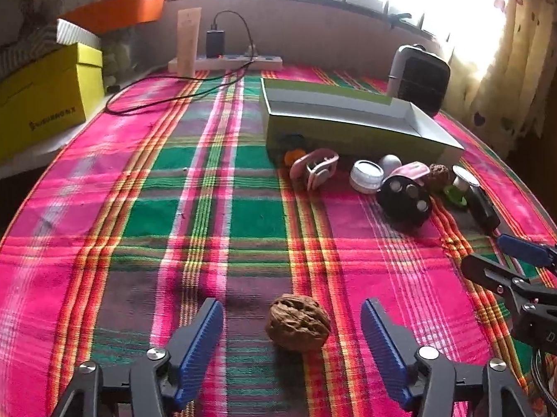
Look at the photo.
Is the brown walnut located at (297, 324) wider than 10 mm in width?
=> Yes.
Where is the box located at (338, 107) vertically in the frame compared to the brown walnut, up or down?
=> Up.
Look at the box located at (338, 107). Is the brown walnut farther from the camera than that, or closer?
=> Closer.
